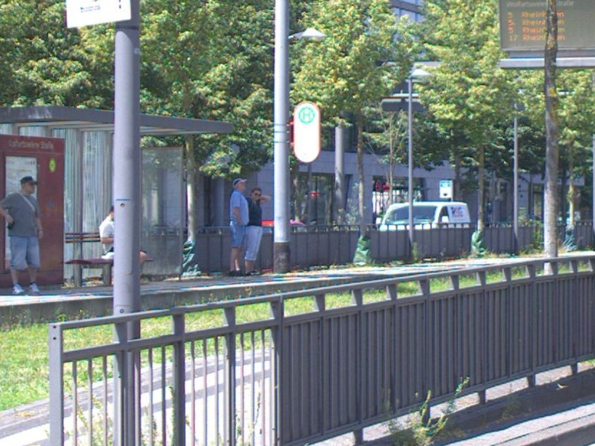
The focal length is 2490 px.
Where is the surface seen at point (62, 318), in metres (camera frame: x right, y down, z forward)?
(-2.98, 1.20, 31.49)

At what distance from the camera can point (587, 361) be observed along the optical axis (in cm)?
1882

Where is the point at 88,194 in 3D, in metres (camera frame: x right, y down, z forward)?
(-3.15, -0.43, 37.58)

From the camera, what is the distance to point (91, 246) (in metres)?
38.5

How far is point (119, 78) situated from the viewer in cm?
6498

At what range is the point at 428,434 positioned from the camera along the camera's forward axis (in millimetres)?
15150

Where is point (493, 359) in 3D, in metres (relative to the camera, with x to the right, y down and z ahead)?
(1.30, 0.90, 16.54)

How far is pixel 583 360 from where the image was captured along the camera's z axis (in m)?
19.2

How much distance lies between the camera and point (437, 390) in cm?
1561

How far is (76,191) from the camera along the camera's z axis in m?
38.4

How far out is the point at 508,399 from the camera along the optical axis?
1675 cm

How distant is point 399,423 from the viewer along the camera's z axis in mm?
14950

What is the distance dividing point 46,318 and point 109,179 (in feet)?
29.2
